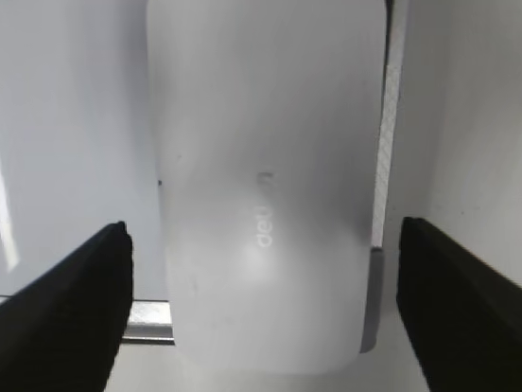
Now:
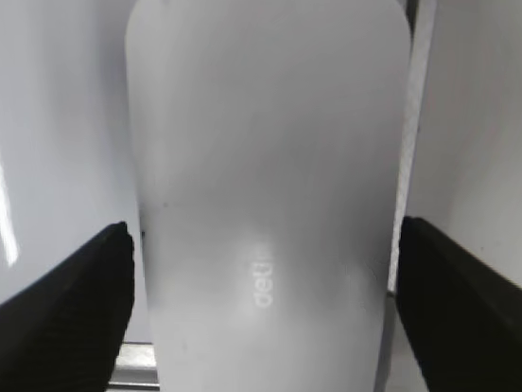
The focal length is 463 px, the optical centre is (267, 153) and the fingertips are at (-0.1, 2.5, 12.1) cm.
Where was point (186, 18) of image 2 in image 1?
out of view
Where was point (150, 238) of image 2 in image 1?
[166, 186]
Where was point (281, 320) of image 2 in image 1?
[280, 264]
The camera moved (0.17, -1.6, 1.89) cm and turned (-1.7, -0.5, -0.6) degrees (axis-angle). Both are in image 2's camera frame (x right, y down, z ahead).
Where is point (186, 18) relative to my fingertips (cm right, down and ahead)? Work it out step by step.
Same point in image 1: out of view, so can't triangulate
Depth ≈ 10.3 cm
Right of the camera = (x - centre x) × depth / focal length = (186 - 267) × 10.3 / 463 = -1.8 cm
Down from the camera = (y - centre y) × depth / focal length = (18 - 153) × 10.3 / 463 = -3.0 cm
Offset = (right, down, depth) - fingertips = (-1.8, -3.0, 10.3) - (-0.1, 2.5, 12.1) = (-1.7, -5.5, -1.8) cm
Would the fingertips close on that exact spot? no
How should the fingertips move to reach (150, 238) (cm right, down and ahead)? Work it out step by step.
Same point in image 1: (166, 186)
Lens distortion: small
Corrected for the turn = (166, 186) rotated by (1.7, 0.5, 0.6) degrees = (170, 171)
Shift in y = 171 - 238 = -67 px
Pixels from centre = 171 - 153 = 18 px
Depth = (focal length × move down - pixels from centre × move ahead) / shift = (463 × (-1.6) - 18 × 1.89) / (-67) = (-740.8 - 34.02) / (-67) = -774.82 / (-67) = 11.6 cm
Right of the camera = (x - centre x) × depth / focal length = (150 - 267) × 11.6 / 463 = -2.9 cm
Down from the camera = (y - centre y) × depth / focal length = (238 - 153) × 11.6 / 463 = 2.1 cm
Offset = (right, down, depth) - fingertips = (-2.9, 2.1, 11.6) - (-0.1, 2.5, 12.1) = (-2.8, -0.4, -0.5) cm
Would the fingertips close on that exact spot? maybe
